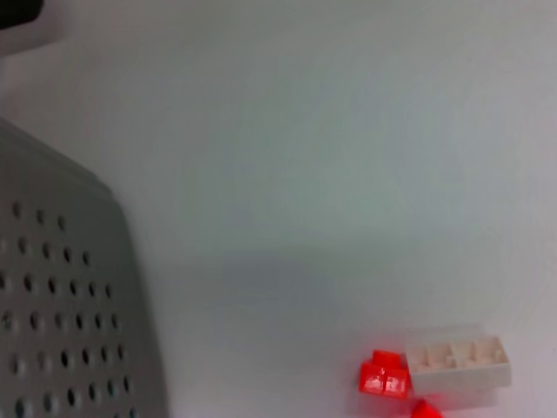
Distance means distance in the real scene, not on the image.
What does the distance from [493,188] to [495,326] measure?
0.05 metres

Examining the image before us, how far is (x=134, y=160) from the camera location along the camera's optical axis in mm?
223

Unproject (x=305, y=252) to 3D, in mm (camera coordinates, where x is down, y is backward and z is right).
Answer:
(15, -202, 13)

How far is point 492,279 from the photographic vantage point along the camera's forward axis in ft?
0.61

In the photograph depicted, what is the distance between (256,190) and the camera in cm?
21.0

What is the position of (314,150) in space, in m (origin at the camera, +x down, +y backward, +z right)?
(-0.025, -0.208, 0.017)

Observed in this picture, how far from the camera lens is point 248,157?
0.21 m

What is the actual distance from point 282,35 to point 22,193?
12.4 centimetres

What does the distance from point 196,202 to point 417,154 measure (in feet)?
0.29

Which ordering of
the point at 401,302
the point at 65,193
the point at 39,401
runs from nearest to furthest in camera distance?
the point at 39,401, the point at 65,193, the point at 401,302

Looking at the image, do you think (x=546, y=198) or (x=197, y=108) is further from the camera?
(x=197, y=108)

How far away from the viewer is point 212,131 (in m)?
0.22

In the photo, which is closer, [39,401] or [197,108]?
[39,401]

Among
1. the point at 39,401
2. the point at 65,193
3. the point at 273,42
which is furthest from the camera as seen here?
the point at 273,42

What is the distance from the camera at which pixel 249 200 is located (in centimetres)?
21.0

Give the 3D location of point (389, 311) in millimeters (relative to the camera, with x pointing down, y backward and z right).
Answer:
(36, -192, 42)

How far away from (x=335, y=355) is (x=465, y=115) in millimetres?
101

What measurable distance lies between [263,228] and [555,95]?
117 millimetres

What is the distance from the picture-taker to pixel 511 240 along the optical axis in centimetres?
18.8

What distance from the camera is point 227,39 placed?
0.737ft

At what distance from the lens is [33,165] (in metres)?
0.16

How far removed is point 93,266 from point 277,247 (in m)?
0.07

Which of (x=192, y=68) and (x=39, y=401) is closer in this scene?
(x=39, y=401)
